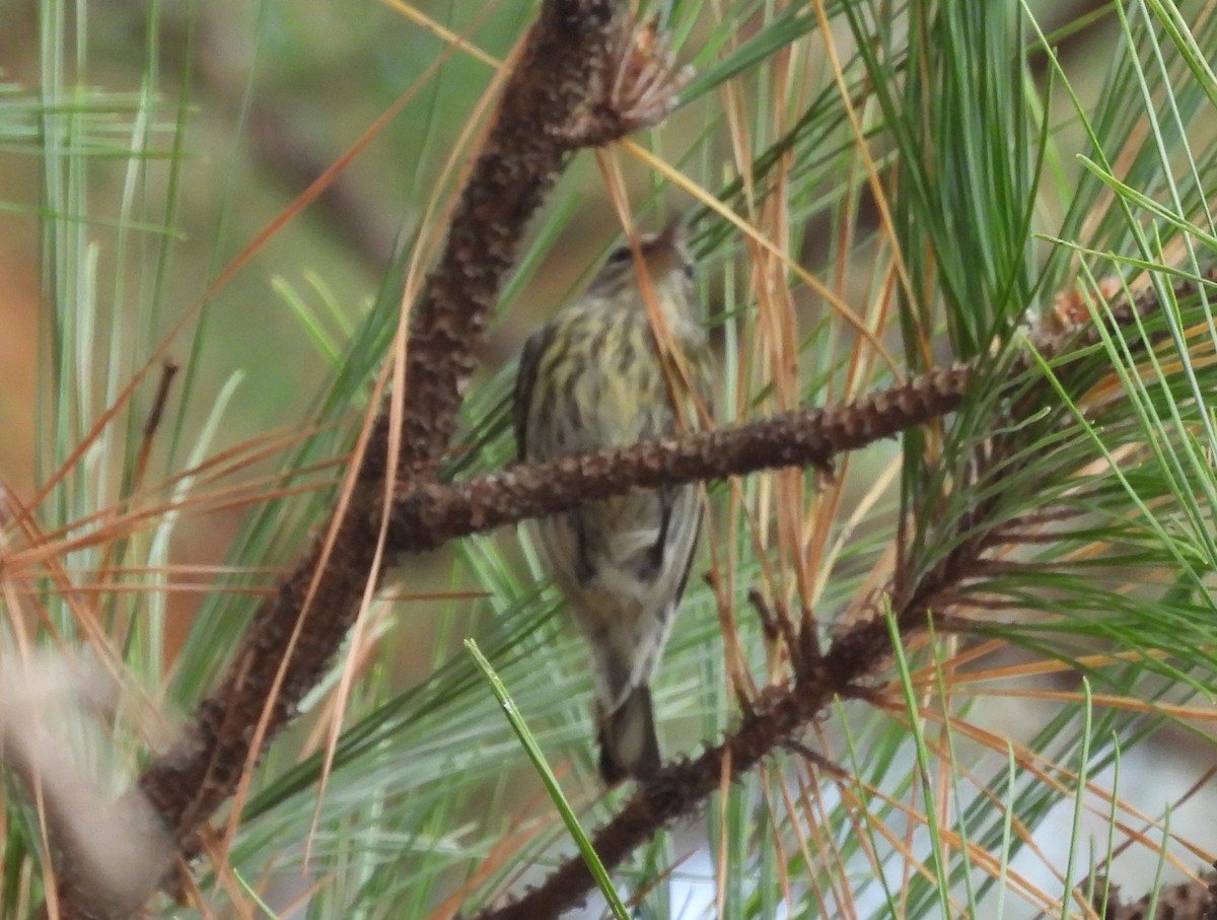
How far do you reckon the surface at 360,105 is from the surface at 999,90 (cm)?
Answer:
About 33.7 centimeters
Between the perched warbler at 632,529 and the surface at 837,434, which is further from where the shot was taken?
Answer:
The perched warbler at 632,529
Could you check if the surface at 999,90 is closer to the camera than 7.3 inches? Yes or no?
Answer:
No
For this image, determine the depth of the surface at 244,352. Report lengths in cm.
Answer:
About 61.3 centimeters
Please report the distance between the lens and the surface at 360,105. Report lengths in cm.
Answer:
About 62.2 centimeters
